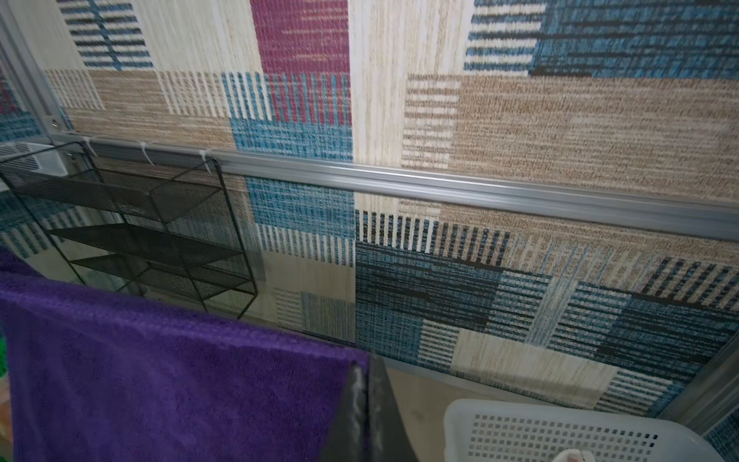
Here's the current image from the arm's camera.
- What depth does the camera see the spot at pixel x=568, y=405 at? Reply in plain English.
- Depth: 498 millimeters.
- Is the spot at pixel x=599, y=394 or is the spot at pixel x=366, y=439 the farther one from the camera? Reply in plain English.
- The spot at pixel x=599, y=394 is deeper.
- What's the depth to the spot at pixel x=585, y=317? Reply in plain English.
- It's 413 millimeters away.
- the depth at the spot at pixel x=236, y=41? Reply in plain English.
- Somewhere near 362 millimeters.
